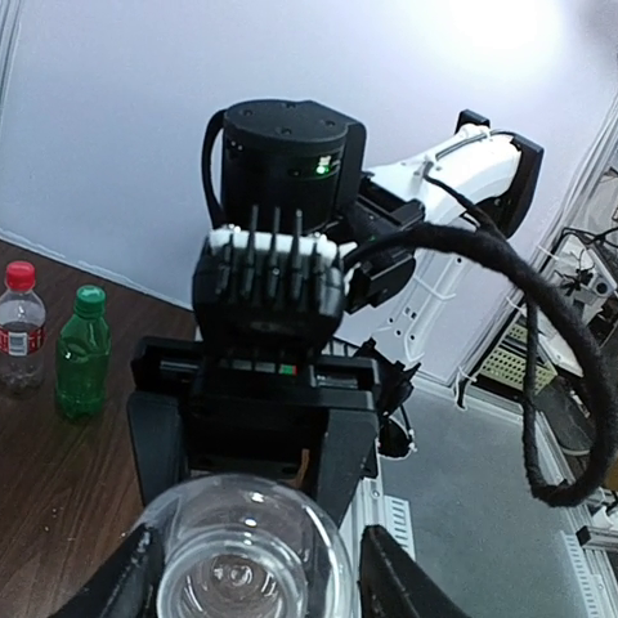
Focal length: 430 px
**If the green cap near (89, 303) must leave the photo by the nearest side, which way does it travel, right or left?
a: right
b: left**
b

**If the right half of the photo were blacked out, could you still see the green cap near (89, 303)?
a: yes
b: no**
a

**Turning the photo upside down by flipping it top to bottom, on which side would the red cap near (21, 277) appear, left or right?
a: right
b: left**
b

**Splitting the image down the middle and listing items per half, on which half's list, left or right, does the red cap near (21, 277) appear?
a: left
b: right**
a

**Does the right half of the photo contain less or more of the red-labelled bottle near (18, 316) than the left half?
a: more
b: less**
b

